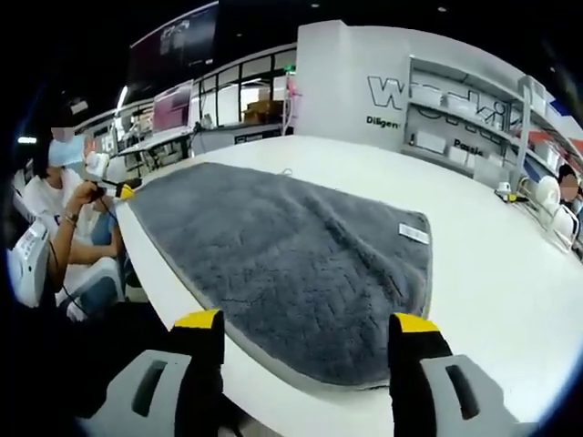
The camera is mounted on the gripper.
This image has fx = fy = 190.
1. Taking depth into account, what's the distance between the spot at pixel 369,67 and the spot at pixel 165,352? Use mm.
3192 mm
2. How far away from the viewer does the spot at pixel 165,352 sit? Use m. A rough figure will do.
0.06 m
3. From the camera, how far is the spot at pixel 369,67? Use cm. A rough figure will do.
194 cm
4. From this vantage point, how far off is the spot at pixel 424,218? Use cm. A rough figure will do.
31 cm
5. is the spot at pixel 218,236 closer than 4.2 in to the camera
no
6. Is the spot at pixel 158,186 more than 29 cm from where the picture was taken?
yes
